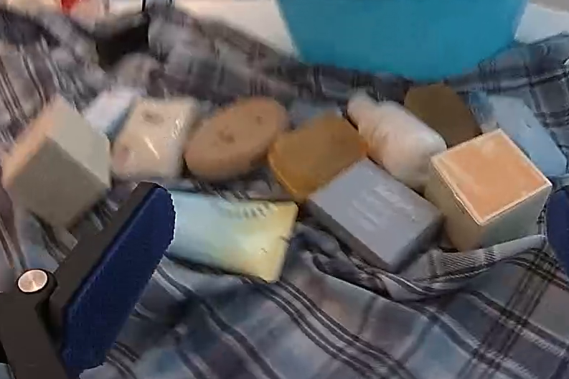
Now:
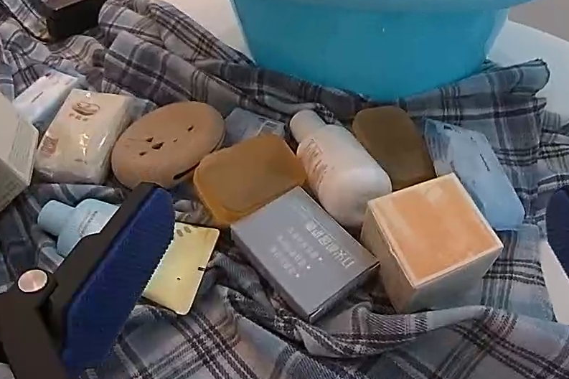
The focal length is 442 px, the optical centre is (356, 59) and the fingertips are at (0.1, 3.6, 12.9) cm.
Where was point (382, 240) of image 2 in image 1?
[446, 190]
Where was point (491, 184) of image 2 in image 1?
[535, 140]
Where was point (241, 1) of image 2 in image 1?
[288, 5]
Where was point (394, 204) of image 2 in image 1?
[453, 158]
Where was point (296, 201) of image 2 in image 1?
[364, 169]
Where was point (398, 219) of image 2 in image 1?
[458, 170]
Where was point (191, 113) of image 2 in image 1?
[258, 107]
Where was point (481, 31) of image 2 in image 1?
[508, 10]
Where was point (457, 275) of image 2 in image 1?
[516, 211]
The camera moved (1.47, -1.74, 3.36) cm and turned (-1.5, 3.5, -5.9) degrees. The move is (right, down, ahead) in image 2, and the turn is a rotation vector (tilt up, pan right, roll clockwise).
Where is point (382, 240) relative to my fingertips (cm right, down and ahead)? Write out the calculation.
In image 1: (446, 190)
Lens distortion: too large to triangulate
Estimated depth ~ 19.2 cm
Right of the camera ~ 1.2 cm
Down from the camera ~ 8.4 cm
Offset = (right, down, depth) - fingertips = (1.2, 8.4, 19.2) - (0.1, 3.6, 12.9) = (1.1, 4.8, 6.3) cm
If I closed now, would that point be between the fingertips? no
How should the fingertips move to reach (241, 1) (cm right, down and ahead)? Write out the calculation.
In image 1: (288, 5)
Lens distortion: too large to triangulate
Estimated depth ~ 30.8 cm
Right of the camera ~ -8.3 cm
Down from the camera ~ -4.2 cm
Offset = (right, down, depth) - fingertips = (-8.3, -4.2, 30.8) - (0.1, 3.6, 12.9) = (-8.4, -7.8, 17.9) cm
If I closed now, would that point be between the fingertips? no
